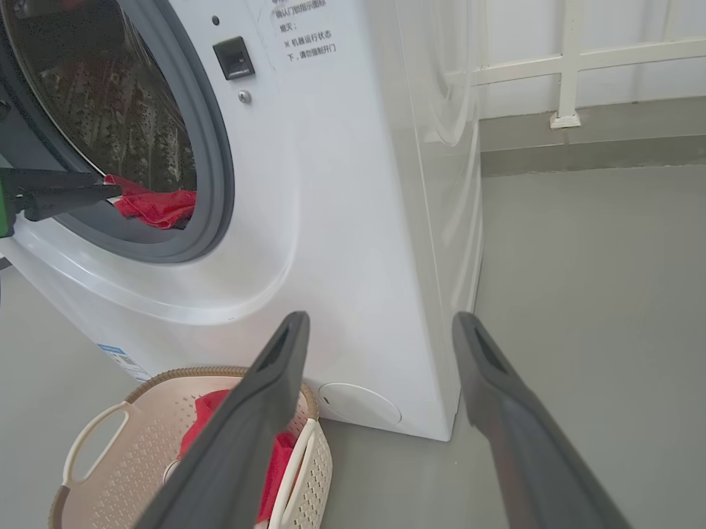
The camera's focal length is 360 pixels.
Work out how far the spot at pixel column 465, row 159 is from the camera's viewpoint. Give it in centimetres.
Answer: Around 40.4 cm
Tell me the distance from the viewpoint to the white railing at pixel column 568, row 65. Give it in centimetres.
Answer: Around 75.7 cm
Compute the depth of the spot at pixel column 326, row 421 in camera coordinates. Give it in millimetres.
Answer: Around 486 mm
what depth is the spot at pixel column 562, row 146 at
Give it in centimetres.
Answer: Around 78.0 cm
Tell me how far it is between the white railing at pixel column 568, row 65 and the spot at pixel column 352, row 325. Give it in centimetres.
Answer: Around 81.2 cm
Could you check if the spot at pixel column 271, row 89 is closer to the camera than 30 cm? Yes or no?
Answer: Yes
